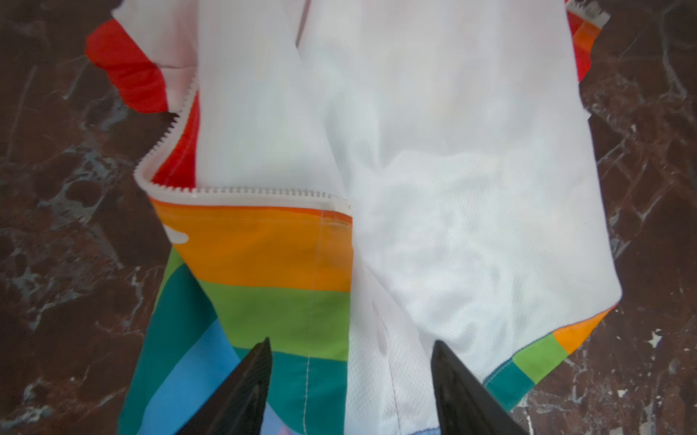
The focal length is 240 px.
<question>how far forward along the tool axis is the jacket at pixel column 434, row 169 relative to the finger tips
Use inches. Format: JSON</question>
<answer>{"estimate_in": 3.3}</answer>
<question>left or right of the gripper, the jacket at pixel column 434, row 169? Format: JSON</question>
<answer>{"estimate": "right"}</answer>
